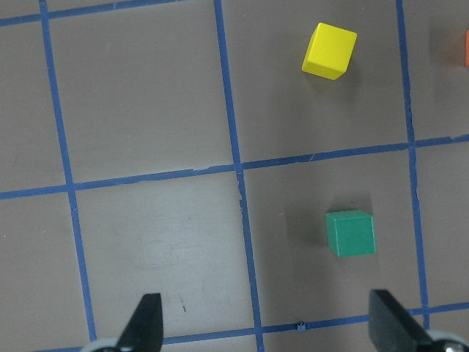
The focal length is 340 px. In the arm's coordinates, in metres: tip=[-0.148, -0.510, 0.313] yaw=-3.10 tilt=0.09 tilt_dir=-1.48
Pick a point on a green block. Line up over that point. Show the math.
Green block: at (350, 231)
Going straight down, the gripper lands at: (248, 213)
Gap right in the image ≈ 0.128 m
Gap up in the image ≈ -0.019 m
Image right, in the arm's axes = (cos(yaw), sin(yaw)) = (cos(-3.10), sin(-3.10)) = (-0.999, -0.042)
Image up, in the arm's axes = (-sin(yaw), cos(yaw)) = (0.042, -0.999)
Move = gap right × image right + gap up × image up = 0.128 × (-0.999, -0.042) + (-0.019) × (0.042, -0.999) = (-0.129, 0.014) m
Target = tip + move = (-0.148, -0.510) + (-0.129, 0.014) = (-0.277, -0.496) m
Distance to move = √((-0.129)² + 0.014²) = 0.130 m
Lined up before moving (within 0.02 m)? 0.130 ≥ 0.02, so no
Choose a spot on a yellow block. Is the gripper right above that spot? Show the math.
Yellow block: at (331, 43)
Going straight down, the gripper lands at: (248, 213)
Gap right in the image ≈ 0.105 m
Gap up in the image ≈ 0.214 m
Image right, in the arm's axes = (cos(yaw), sin(yaw)) = (cos(-3.10), sin(-3.10)) = (-0.999, -0.042)
Image up, in the arm's axes = (-sin(yaw), cos(yaw)) = (0.042, -0.999)
Move = gap right × image right + gap up × image up = 0.105 × (-0.999, -0.042) + 0.214 × (0.042, -0.999) = (-0.096, -0.218) m
Target = tip + move = (-0.148, -0.510) + (-0.096, -0.218) = (-0.244, -0.728) m
Distance to move = √((-0.096)² + (-0.218)²) = 0.238 m
Lined up (within 0.02 m)? 0.238 ≥ 0.02, so no
